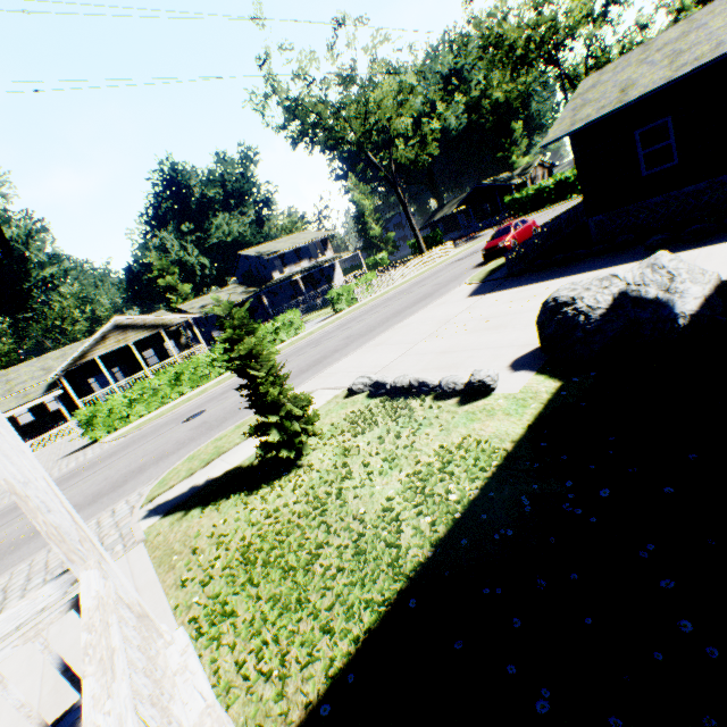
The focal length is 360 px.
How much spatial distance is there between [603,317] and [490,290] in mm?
9722

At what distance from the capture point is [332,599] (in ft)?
13.5

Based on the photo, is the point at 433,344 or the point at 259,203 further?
the point at 259,203

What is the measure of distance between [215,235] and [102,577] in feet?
206

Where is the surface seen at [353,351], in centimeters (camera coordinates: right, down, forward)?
(-40, -49, 1502)

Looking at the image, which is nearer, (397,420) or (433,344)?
(397,420)

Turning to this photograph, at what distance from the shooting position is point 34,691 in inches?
184

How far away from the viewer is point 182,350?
3612cm

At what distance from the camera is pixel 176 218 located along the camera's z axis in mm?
60375

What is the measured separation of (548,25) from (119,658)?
66609 mm

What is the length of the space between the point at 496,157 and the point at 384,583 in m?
89.5

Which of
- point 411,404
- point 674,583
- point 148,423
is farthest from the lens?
point 148,423

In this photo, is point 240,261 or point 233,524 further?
point 240,261

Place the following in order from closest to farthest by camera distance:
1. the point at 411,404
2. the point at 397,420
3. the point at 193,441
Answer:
the point at 397,420 < the point at 411,404 < the point at 193,441

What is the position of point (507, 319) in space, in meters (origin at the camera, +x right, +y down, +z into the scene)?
(4.29, -1.31, 10.85)

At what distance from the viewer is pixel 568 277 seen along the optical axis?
12.4 metres

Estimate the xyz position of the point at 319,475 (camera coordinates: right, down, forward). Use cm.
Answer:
(-80, 205, 667)

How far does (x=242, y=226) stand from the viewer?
54.8 metres

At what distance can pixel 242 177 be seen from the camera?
60219 millimetres

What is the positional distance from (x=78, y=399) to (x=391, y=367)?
97.6 feet

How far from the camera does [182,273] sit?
57594mm

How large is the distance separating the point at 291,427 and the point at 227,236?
54539 millimetres

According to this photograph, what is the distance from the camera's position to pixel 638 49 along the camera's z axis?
1534 centimetres
